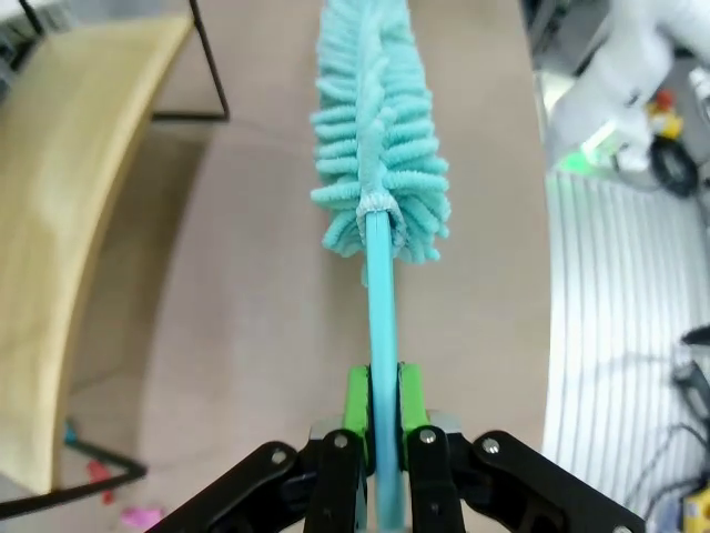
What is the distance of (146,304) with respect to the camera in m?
0.376

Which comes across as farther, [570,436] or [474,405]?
[570,436]

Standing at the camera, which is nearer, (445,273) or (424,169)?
(424,169)

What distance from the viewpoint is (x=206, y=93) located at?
17.97 inches

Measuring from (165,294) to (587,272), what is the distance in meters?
0.593

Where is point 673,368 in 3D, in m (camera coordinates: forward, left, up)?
(0.528, -0.541, -0.161)

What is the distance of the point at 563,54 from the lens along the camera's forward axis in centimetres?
166.7

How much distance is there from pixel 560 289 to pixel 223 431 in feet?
1.638

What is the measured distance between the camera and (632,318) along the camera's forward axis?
0.552 meters

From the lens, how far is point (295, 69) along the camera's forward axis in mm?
474

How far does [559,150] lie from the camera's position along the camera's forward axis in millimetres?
629

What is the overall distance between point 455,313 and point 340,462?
1.031ft

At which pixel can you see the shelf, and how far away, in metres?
(68, 222), 0.228 metres

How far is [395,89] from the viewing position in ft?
0.581

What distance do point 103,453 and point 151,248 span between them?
0.225 m

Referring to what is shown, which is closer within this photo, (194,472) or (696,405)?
(194,472)

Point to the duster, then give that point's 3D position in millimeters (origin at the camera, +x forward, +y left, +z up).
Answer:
(378, 143), at (161, -8, 54)

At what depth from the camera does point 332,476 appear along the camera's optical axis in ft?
0.299

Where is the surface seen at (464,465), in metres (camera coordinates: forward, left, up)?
(0.097, -0.028, -0.051)
